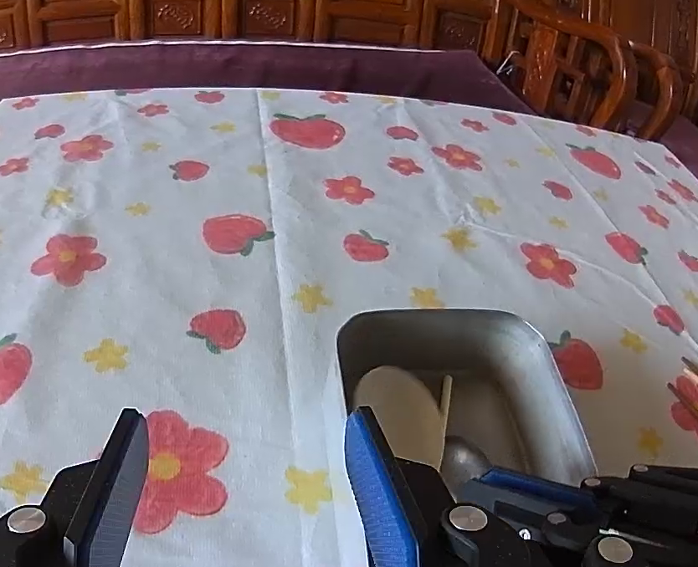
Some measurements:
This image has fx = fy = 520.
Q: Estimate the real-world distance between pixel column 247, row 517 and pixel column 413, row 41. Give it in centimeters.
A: 121.3 centimeters
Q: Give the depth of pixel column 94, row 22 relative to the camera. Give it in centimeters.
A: 100.7 centimeters
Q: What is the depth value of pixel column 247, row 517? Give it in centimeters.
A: 22.7 centimeters
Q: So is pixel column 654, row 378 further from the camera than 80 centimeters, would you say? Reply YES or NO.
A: NO
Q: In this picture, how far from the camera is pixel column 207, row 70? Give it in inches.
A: 35.8 inches
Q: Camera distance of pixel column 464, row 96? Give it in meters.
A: 0.963 meters
